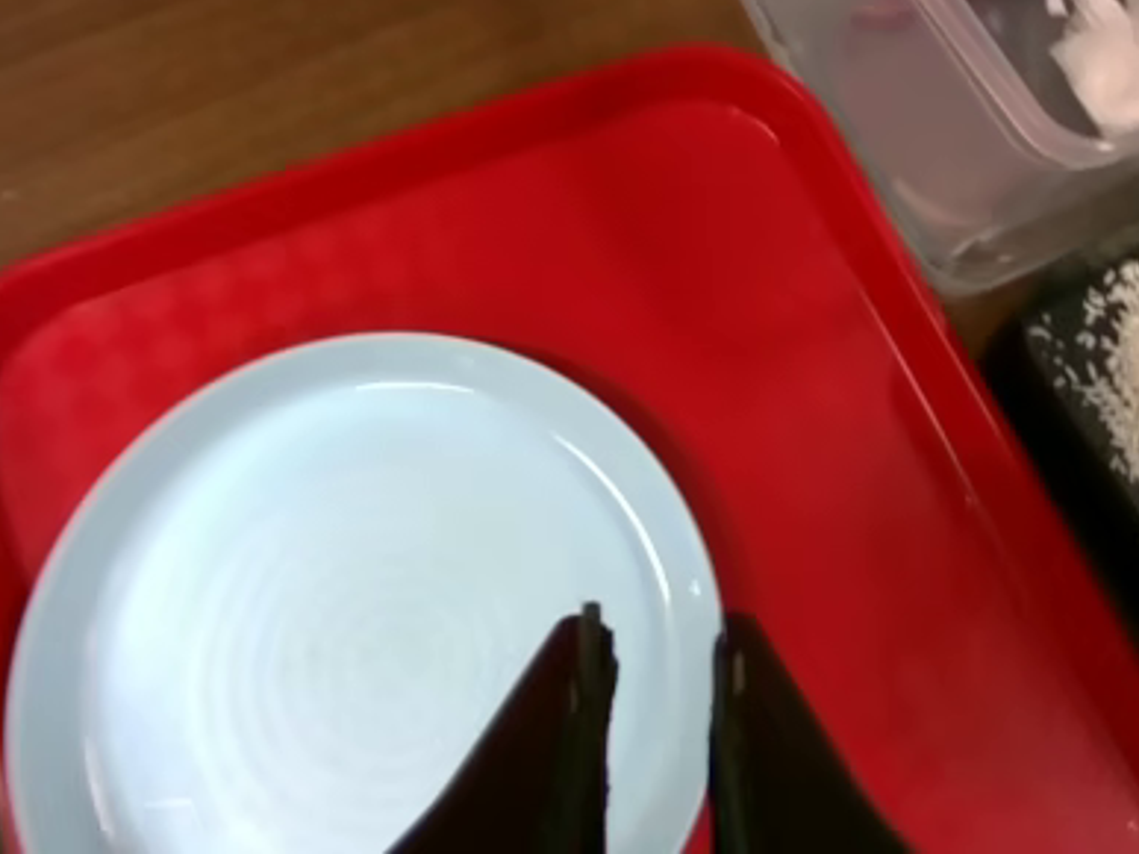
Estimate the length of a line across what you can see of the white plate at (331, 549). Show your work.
True size: about 18.2 cm
Opposite edges: (36, 594), (716, 594)
Size in pixels = 716 - 36 = 680 px
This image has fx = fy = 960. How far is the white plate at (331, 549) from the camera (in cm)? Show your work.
Distance = focal length * true size / size in pixels = 960 * 18.2 / 680 = 25.7 cm
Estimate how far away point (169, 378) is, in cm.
28.9
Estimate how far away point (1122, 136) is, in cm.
25.1
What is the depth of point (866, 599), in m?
0.299
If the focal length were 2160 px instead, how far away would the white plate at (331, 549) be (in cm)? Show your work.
Distance = focal length * true size / size in pixels = 2160 * 18.2 / 680 = 57.8 cm
